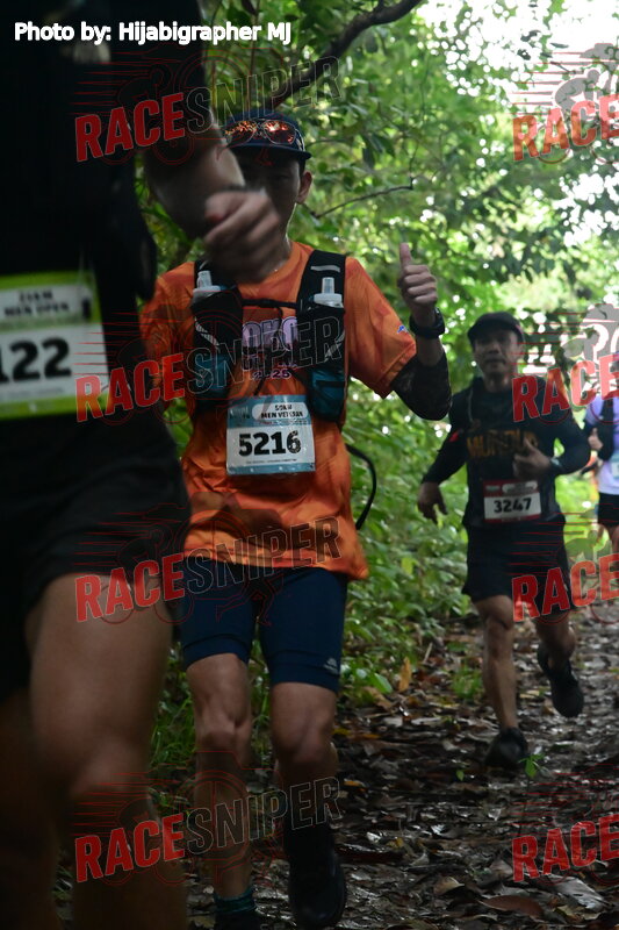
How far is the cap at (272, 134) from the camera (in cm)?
665.0
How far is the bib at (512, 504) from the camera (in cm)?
1135.0
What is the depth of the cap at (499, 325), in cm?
1140.0
